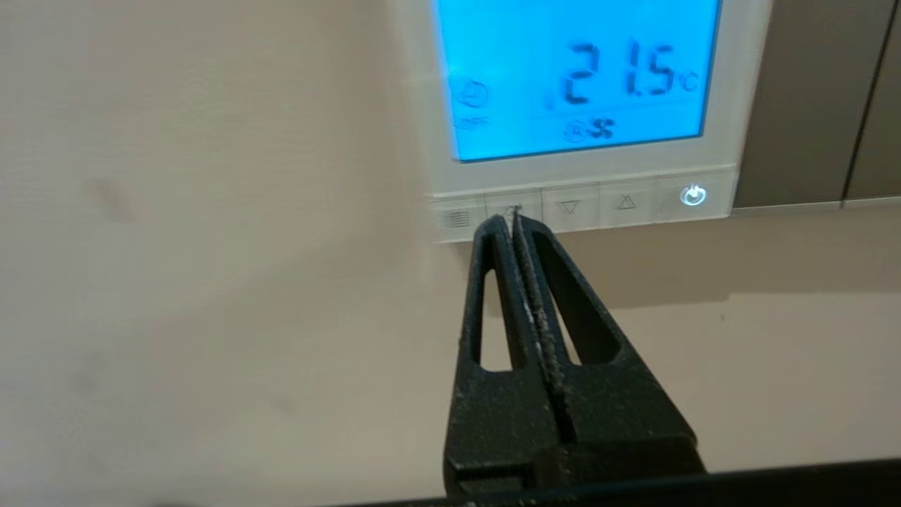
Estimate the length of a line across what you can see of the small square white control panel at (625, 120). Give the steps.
True span: about 8.0 cm
Edge pixels: (421, 120), (747, 120)
Span in pixels = 747 - 421 = 326 px
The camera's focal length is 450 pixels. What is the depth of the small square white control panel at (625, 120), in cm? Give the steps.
Depth = focal length * true span / span in pixels = 450 * 8.0 / 326 = 11.0 cm
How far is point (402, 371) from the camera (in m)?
0.180
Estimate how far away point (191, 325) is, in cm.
17.5
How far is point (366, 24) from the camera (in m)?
0.117
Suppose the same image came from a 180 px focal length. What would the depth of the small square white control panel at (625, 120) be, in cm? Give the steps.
Depth = focal length * true span / span in pixels = 180 * 8.0 / 326 = 4.4 cm
